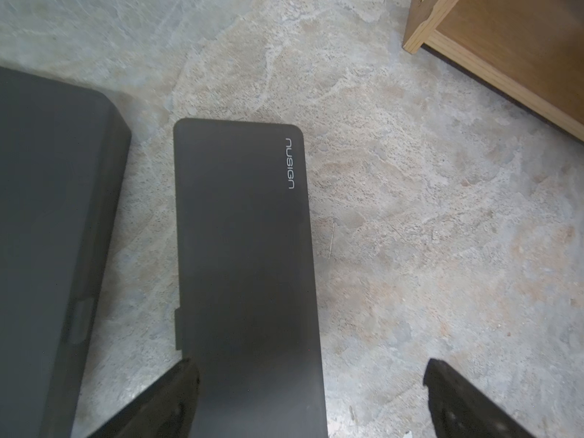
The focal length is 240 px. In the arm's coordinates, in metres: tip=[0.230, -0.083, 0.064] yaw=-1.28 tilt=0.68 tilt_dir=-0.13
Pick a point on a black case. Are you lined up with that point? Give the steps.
Black case: pixel (246, 315)
Spot straight below the gripper: (294, 341)
Gap right in the image ≈ -0.025 m
Gap up in the image ≈ 0.014 m
Image right, in the arm's axes = (cos(yaw), sin(yaw)) = (cos(-1.28), sin(-1.28)) = (0.287, -0.958)
Image up, in the arm's axes = (-sin(yaw), cos(yaw)) = (0.958, 0.287)
Move = gap right × image right + gap up × image up = -0.025 × (0.287, -0.958) + 0.014 × (0.958, 0.287) = (0.006, 0.028) m
Goal = tip + move = (0.230, -0.083) + (0.006, 0.028) = (0.236, -0.055) m
Length of the move = √(0.006² + 0.028²) = 0.029 m
Lined up (within 0.02 m)? 0.029 ≥ 0.02, so no
